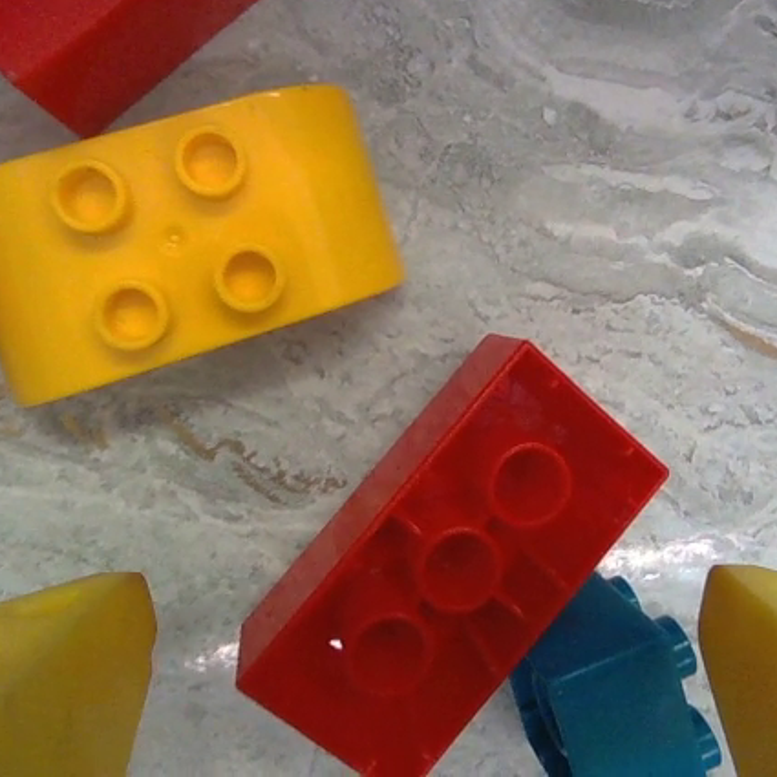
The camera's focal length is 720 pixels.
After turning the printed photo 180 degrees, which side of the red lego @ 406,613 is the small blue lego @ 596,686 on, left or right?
Left.
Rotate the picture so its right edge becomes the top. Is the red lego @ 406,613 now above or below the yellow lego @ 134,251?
Above.
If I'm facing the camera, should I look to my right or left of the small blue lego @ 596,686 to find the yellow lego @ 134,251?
Right.
